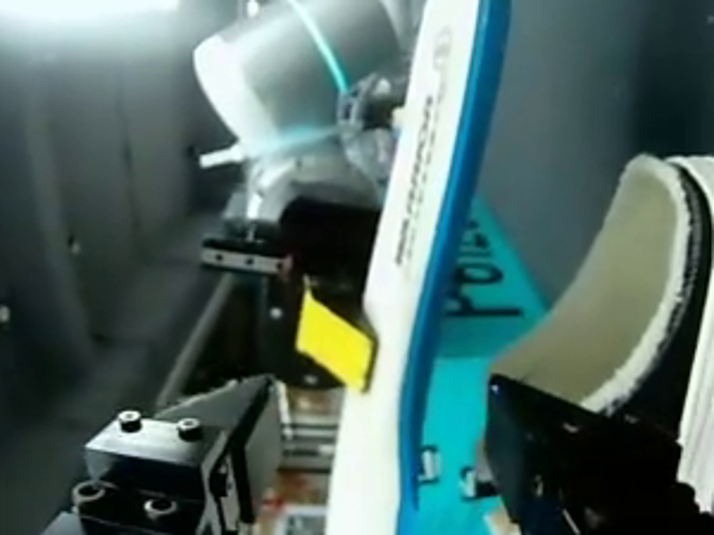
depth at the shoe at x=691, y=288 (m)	0.15
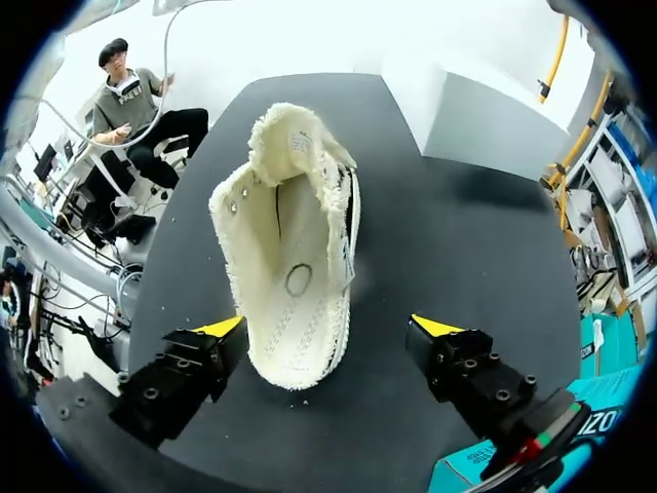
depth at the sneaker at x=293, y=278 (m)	0.19
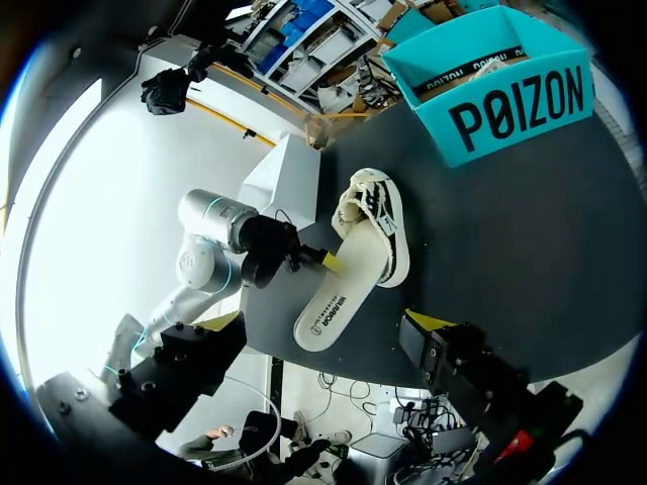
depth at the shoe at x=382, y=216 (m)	0.35
